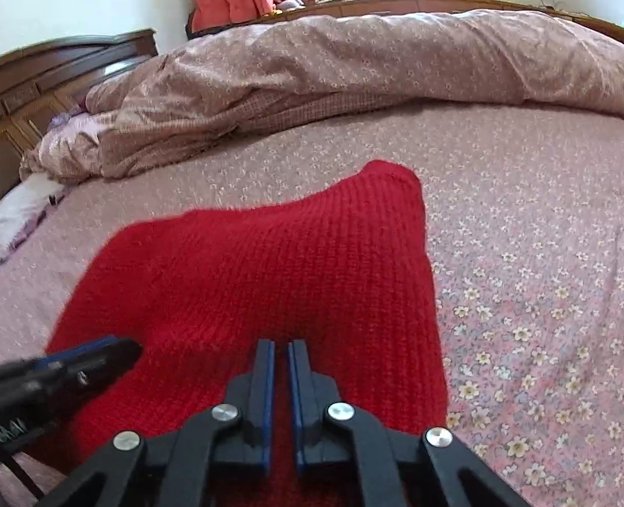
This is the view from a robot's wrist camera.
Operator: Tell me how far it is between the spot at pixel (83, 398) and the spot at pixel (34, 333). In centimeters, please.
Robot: About 24.6 centimeters apart.
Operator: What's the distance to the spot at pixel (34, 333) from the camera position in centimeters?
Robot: It's 23.8 centimeters away.
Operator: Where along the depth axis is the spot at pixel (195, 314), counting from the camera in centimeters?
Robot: That's 13.5 centimeters.
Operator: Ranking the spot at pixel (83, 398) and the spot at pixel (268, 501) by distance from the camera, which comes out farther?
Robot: Probably the spot at pixel (83, 398).
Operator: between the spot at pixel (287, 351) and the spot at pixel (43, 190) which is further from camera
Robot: I'd go with the spot at pixel (43, 190).
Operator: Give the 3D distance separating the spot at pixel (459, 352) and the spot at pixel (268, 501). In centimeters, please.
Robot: It comes to 12.8 centimeters.
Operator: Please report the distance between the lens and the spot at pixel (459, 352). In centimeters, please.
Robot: About 15.5 centimeters from the camera.
